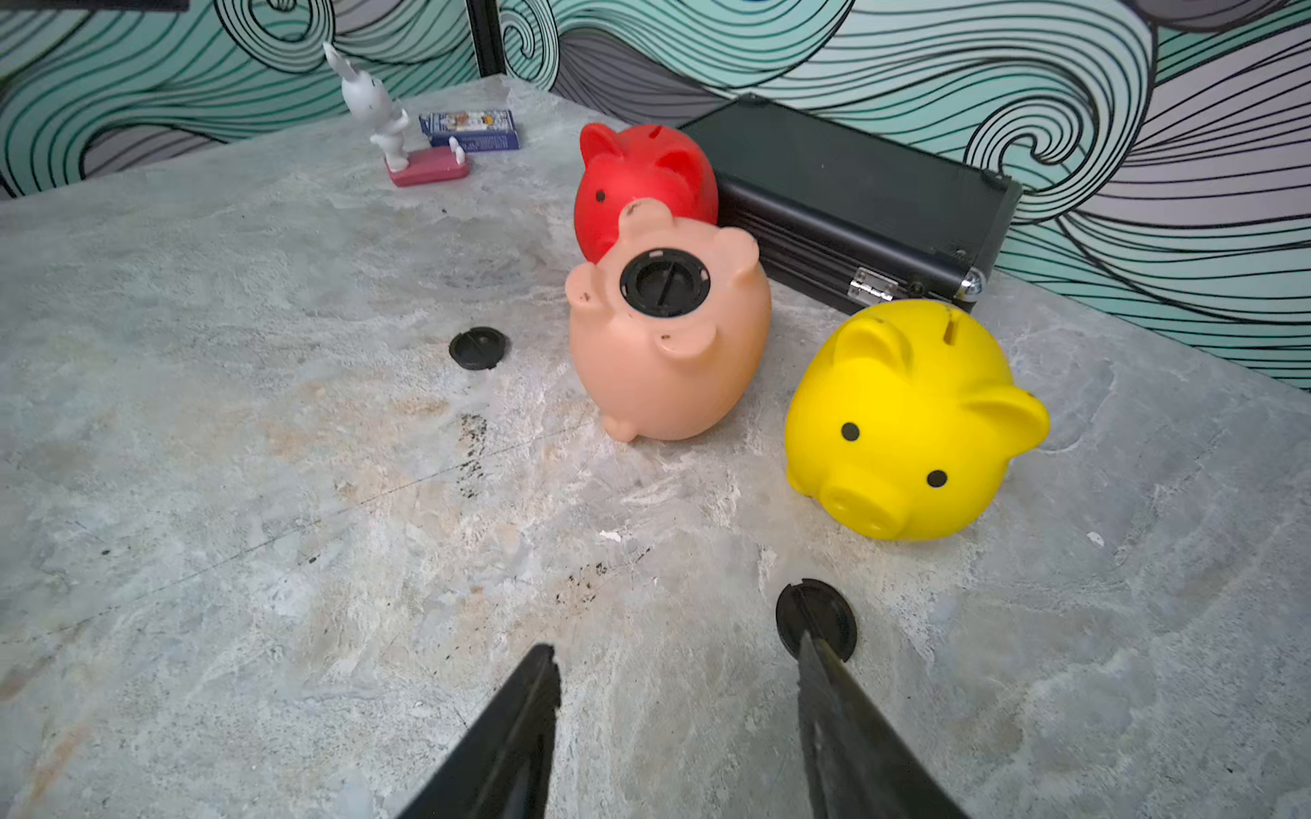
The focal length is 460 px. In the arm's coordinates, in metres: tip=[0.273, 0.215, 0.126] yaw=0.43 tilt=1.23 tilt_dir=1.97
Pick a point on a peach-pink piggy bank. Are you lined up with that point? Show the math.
Peach-pink piggy bank: pixel (671, 305)
Where the gripper would land if it went straight down: (640, 764)
Error right in the image ≈ 0.002 m
Error up in the image ≈ 0.156 m
Image right, in the arm's axes = (cos(yaw), sin(yaw)) = (cos(0.43), sin(0.43)) = (0.909, 0.417)
Image up, in the arm's axes = (-sin(yaw), cos(yaw)) = (-0.417, 0.909)
Move = error right × image right + error up × image up = 0.002 × (0.909, 0.417) + 0.156 × (-0.417, 0.909) = (-0.063, 0.143) m
Goal = tip + move = (0.273, 0.215) + (-0.063, 0.143) = (0.210, 0.358) m
Distance to move = √((-0.063)² + 0.143²) = 0.156 m
Lined up (within 0.02 m)? 0.156 ≥ 0.02, so no
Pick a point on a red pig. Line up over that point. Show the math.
Red pig: pixel (644, 163)
Where the gripper would land if it went straight down: (640, 764)
Error right in the image ≈ -0.017 m
Error up in the image ≈ 0.280 m
Image right, in the arm's axes = (cos(yaw), sin(yaw)) = (cos(0.43), sin(0.43)) = (0.909, 0.417)
Image up, in the arm's axes = (-sin(yaw), cos(yaw)) = (-0.417, 0.909)
Move = error right × image right + error up × image up = -0.017 × (0.909, 0.417) + 0.280 × (-0.417, 0.909) = (-0.132, 0.247) m
Goal = tip + move = (0.273, 0.215) + (-0.132, 0.247) = (0.141, 0.462) m
Distance to move = √((-0.132)² + 0.247²) = 0.280 m
Already lined up (within 0.02 m)? 0.280 ≥ 0.02, so no
